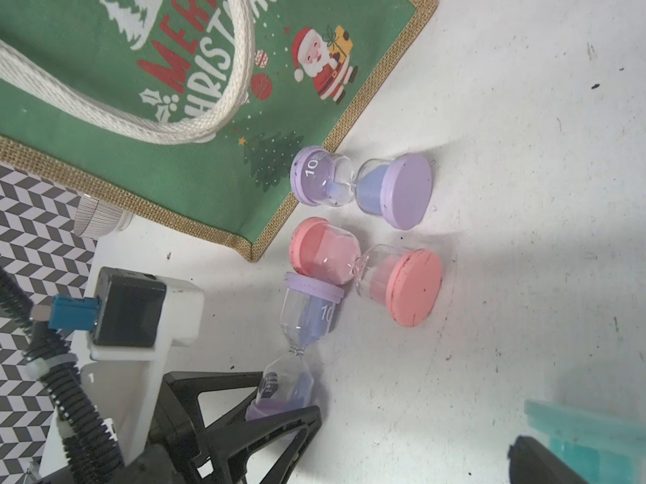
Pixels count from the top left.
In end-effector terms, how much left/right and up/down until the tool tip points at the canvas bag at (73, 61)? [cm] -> left 13.4 centimeters, then up 10.1 centimeters
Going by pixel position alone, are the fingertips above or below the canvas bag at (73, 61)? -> below
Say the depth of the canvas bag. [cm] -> 17.8 centimeters
